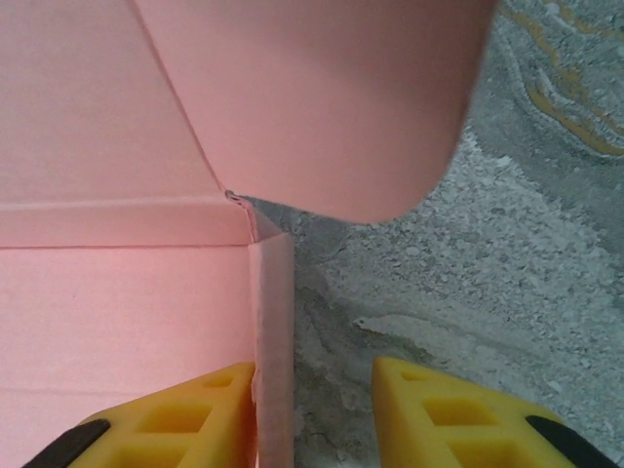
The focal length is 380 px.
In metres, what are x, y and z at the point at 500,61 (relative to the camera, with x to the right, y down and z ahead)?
(0.050, -0.046, 0.100)

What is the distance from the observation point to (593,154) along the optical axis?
9.6cm

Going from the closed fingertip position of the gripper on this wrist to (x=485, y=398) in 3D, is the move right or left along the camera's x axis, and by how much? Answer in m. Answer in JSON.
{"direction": "right", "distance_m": 0.031}

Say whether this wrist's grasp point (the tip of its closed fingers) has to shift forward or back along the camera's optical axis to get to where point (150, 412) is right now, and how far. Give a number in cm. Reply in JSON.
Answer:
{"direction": "back", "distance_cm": 2.5}

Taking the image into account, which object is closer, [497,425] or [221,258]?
[497,425]

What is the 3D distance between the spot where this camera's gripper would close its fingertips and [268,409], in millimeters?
18

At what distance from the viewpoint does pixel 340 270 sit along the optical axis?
0.10 m

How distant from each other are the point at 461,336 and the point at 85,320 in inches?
4.07

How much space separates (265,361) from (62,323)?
0.224 ft

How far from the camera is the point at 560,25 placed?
98mm

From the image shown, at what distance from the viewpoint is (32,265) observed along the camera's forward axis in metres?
0.11

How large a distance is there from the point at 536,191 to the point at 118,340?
0.391ft

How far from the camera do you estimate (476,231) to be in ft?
0.33

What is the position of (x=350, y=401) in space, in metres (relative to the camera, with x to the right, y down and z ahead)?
(0.010, 0.045, 0.102)

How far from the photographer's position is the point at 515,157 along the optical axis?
0.10 m

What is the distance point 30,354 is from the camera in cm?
10.9

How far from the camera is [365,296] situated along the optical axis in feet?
0.34

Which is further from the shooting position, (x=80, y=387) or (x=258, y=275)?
(x=80, y=387)

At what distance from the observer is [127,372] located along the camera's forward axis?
0.343 feet

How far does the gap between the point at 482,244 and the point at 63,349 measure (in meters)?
0.12

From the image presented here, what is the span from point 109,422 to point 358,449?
0.07m

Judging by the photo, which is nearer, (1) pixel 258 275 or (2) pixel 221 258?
(1) pixel 258 275

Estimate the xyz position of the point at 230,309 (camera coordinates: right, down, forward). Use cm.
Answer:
(-2.2, 2.0, 10.1)

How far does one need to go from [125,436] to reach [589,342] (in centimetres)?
10.5

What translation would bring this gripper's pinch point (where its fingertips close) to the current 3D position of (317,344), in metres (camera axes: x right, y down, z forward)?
(0.000, -0.005, 0.010)
